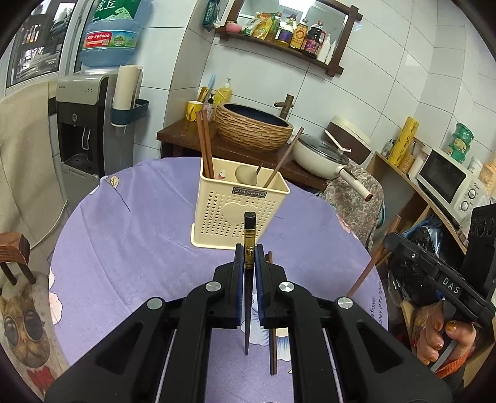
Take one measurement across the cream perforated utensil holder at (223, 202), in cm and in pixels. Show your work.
Real size: about 13.2 cm
Opposite edges: (196, 201), (275, 212)
Size in pixels = sqrt((275 - 196)^2 + (212 - 201)^2) = 80 px
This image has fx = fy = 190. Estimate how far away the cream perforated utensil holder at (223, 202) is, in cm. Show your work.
Depth = focal length * real size / size in pixels = 190 * 13.2 / 80 = 31.4 cm
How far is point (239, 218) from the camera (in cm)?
31.5
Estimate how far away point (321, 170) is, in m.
0.77
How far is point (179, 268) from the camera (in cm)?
29.6
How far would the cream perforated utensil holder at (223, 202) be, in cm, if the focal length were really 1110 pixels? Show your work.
Depth = focal length * real size / size in pixels = 1110 * 13.2 / 80 = 183.2 cm
